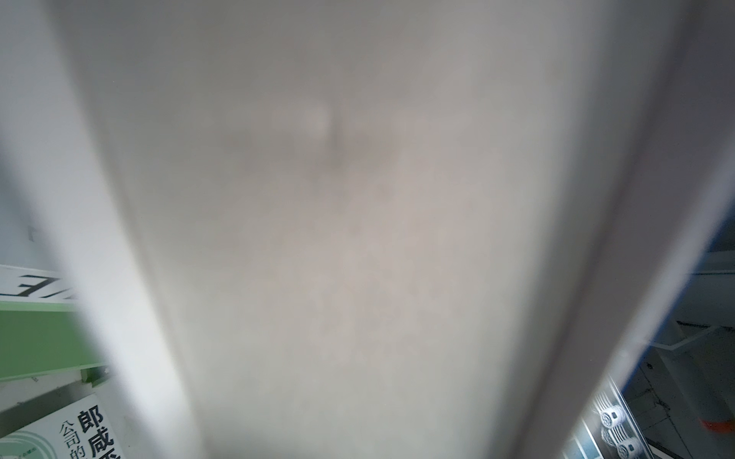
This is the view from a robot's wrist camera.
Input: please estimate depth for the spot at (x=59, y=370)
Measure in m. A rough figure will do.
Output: 0.30 m
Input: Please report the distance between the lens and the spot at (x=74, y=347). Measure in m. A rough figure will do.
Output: 0.32 m
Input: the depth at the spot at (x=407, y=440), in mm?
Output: 106 mm
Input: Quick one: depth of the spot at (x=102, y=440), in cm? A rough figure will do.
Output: 38 cm
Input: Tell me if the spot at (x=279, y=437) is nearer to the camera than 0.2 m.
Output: yes
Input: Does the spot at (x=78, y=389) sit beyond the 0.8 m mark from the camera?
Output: no
